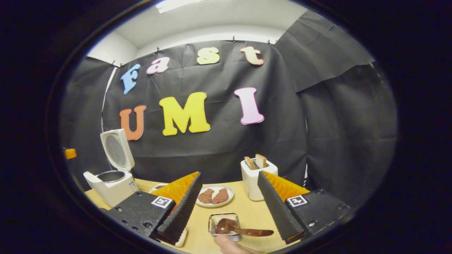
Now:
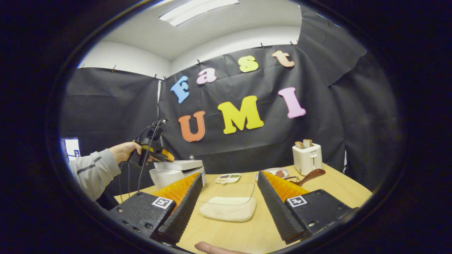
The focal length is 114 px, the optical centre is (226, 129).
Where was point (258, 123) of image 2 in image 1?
[203, 126]
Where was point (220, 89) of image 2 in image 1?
[167, 81]
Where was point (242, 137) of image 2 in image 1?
[184, 141]
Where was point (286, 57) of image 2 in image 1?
[256, 54]
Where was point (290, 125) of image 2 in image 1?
[242, 133]
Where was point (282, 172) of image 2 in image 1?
[226, 192]
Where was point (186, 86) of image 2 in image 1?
[135, 76]
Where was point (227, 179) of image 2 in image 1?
hidden
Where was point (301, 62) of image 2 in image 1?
[272, 62]
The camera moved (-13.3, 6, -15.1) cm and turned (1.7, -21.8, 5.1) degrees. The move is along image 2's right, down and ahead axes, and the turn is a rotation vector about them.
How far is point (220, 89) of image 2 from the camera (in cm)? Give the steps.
Same point in image 1: (167, 81)
Lens distortion: too large to triangulate
Depth by eye ≈ 102.8 cm
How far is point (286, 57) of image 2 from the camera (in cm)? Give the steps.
Same point in image 1: (256, 54)
Lens distortion: too large to triangulate
Depth by eye ≈ 85.2 cm
